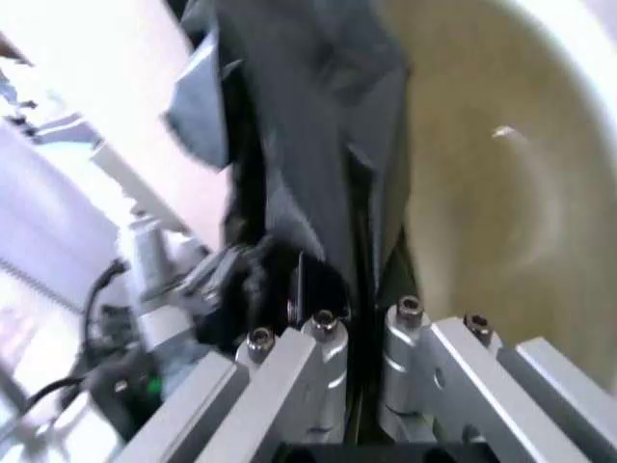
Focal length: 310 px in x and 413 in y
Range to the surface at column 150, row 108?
roughly 584 mm
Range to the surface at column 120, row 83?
roughly 561 mm
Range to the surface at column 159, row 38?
roughly 480 mm
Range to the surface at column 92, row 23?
roughly 493 mm
